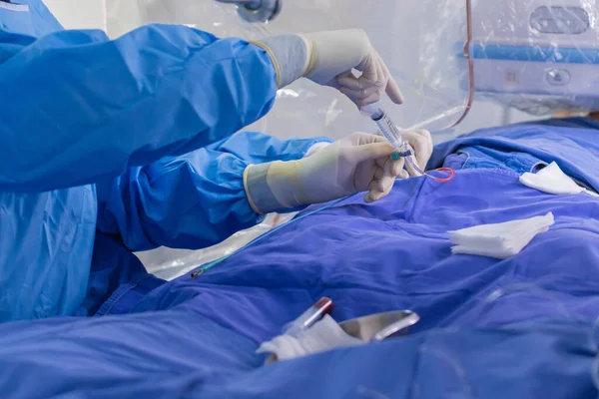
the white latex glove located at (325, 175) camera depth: 126 cm
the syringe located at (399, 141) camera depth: 124 cm
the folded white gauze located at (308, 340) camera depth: 92 cm
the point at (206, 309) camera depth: 103 cm
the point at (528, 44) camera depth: 160 cm
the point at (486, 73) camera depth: 165 cm
